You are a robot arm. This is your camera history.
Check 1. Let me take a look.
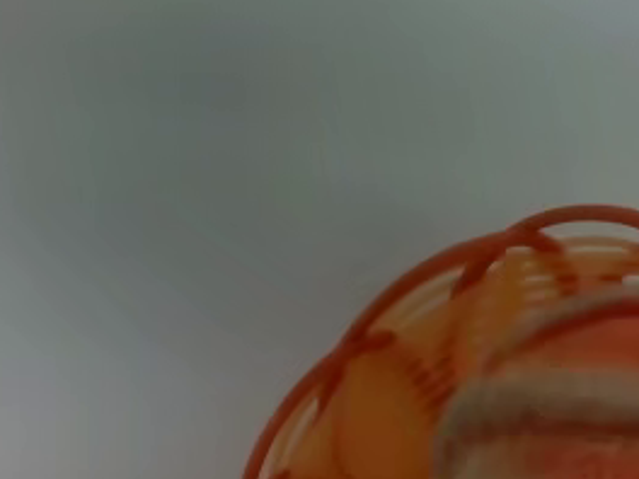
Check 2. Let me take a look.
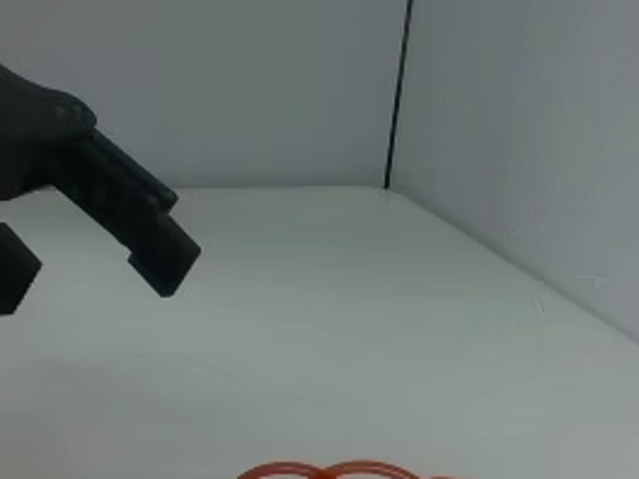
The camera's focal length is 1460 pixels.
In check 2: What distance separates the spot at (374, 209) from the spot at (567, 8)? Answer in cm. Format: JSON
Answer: {"estimate_cm": 20.9}
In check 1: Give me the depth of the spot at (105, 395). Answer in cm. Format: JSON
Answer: {"estimate_cm": 28.3}
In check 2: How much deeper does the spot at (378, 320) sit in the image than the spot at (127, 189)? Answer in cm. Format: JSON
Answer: {"estimate_cm": 32.3}
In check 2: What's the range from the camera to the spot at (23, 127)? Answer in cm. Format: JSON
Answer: {"estimate_cm": 41.1}
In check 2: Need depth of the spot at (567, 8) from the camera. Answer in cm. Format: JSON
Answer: {"estimate_cm": 79.1}
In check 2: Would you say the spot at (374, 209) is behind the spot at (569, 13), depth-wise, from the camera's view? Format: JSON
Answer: {"estimate": true}
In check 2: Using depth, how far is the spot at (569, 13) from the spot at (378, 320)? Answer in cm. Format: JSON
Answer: {"estimate_cm": 19.9}
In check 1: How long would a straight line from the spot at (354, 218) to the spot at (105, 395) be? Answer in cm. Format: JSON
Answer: {"estimate_cm": 6.3}
